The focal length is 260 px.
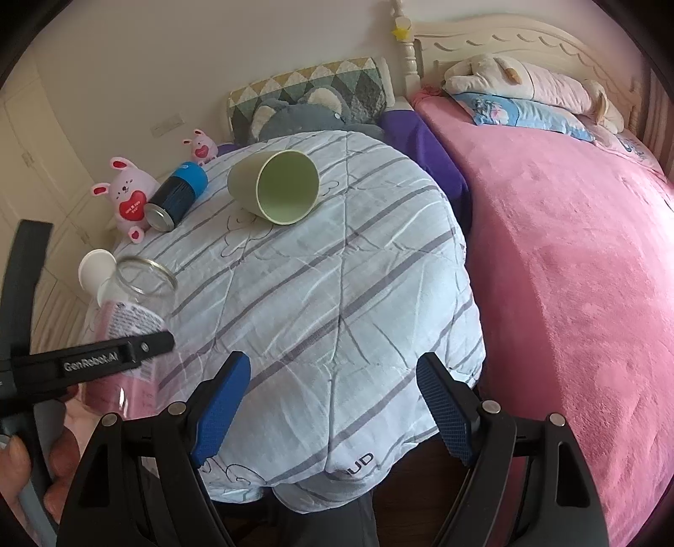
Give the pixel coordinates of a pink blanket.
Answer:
[569, 274]

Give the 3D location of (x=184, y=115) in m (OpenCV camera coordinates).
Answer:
(-0.812, -0.956, 1.028)

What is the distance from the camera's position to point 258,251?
0.834 feet

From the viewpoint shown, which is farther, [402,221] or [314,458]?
[402,221]

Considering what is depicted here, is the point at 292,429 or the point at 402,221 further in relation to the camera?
the point at 402,221

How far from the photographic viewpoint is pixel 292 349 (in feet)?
0.594

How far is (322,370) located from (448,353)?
0.118 m

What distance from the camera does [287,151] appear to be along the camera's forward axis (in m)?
0.226

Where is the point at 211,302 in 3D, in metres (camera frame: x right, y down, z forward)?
(-0.114, 0.013, 0.229)

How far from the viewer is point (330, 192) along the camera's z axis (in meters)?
0.288

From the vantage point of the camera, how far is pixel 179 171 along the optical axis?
0.336m

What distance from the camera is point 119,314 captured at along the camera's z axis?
0.472 feet

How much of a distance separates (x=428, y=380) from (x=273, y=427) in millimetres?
107

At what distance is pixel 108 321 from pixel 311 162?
0.240 meters

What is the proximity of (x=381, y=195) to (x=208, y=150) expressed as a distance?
0.908 metres

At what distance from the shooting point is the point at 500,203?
1.419ft

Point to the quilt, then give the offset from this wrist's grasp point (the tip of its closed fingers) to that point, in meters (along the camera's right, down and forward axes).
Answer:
[337, 274], offset (0.004, -0.048, 0.084)

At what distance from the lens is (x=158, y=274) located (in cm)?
28.2

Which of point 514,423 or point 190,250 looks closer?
point 514,423
